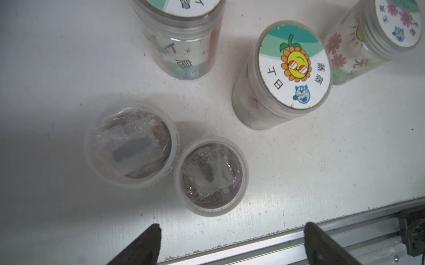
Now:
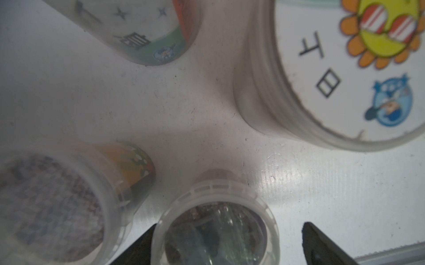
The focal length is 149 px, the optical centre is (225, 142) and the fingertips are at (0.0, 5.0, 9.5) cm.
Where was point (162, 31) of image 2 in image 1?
[199, 61]
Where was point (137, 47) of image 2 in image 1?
[183, 67]
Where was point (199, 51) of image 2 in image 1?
[212, 75]
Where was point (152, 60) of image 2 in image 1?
[186, 76]
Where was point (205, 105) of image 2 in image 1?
[214, 106]
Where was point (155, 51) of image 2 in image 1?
[190, 71]
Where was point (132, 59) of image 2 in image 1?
[172, 75]
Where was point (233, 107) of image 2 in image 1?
[231, 110]
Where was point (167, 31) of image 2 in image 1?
[201, 62]
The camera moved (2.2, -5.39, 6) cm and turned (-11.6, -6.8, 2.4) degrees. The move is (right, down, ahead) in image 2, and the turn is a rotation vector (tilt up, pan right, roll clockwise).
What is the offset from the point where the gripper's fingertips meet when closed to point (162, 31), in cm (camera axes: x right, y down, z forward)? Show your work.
Match in image 1: (199, 61)
Lens distortion: small
Without the rotation = (199, 61) rotated by (11.6, 6.8, -2.4) degrees = (210, 19)
Disparity in x = 210 - 162 = 48 px
Pixels from centre = 210 - 225 = -15 px
Depth = (focal length * move right - pixels from centre * move ahead) / disparity = (149 * 2.2 - (-15) * 6) / 48 = (327.8 - (-90)) / 48 = 417.8 / 48 = 8.7 cm
Right of the camera ~ -3.7 cm
Down from the camera ~ -6.1 cm
Offset = (right, down, depth) - fingertips = (-3.7, -6.1, 8.7) - (0.0, 5.0, 9.5) = (-3.7, -11.1, -0.8) cm
Between the fingers? no
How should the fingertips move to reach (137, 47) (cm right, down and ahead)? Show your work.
Match in image 1: (183, 67)
Lens distortion: small
Without the rotation = (183, 67) rotated by (11.6, 6.8, -2.4) degrees = (193, 29)
Disparity in x = 193 - 137 = 56 px
Pixels from centre = 193 - 225 = -32 px
Depth = (focal length * move right - pixels from centre * move ahead) / disparity = (149 * 2.2 - (-32) * 6) / 56 = (327.8 - (-192)) / 56 = 519.8 / 56 = 9.3 cm
Right of the camera ~ -5.5 cm
Down from the camera ~ -5.6 cm
Offset = (right, down, depth) - fingertips = (-5.5, -5.6, 9.3) - (0.0, 5.0, 9.5) = (-5.5, -10.6, -0.2) cm
Between the fingers? no
